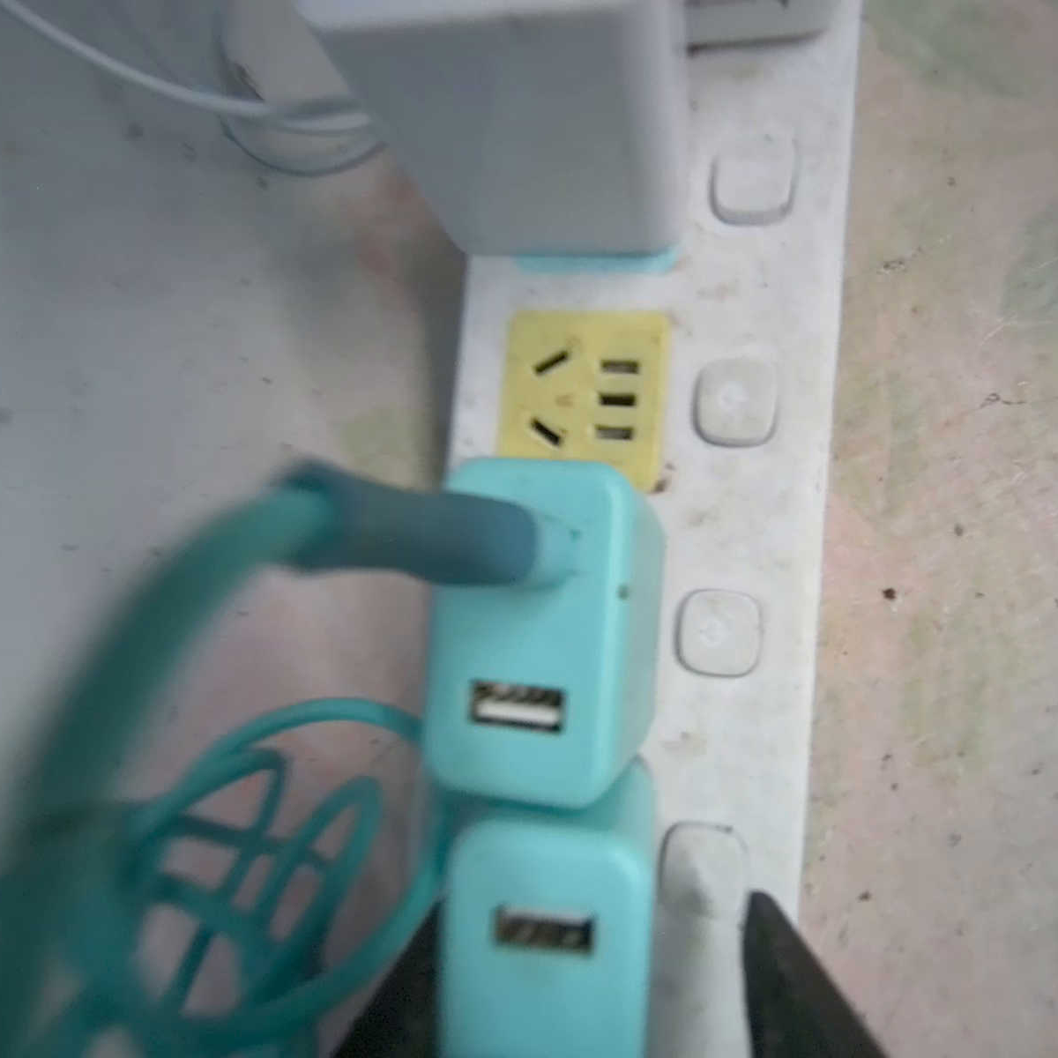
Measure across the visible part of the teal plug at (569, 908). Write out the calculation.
True size ≈ 2.5 cm
Edge pixels: (444, 907), (653, 910)
Size in the image = sqrt((653 - 444)^2 + (910 - 907)^2) = 209 px
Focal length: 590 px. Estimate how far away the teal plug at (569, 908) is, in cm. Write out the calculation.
Depth = focal length * true size / size in the image = 590 * 2.5 / 209 = 7.1 cm
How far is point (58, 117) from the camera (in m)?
0.171
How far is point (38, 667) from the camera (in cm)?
16.3
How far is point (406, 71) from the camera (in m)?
0.083
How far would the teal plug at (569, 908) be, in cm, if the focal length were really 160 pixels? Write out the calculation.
Depth = focal length * true size / size in the image = 160 * 2.5 / 209 = 1.9 cm
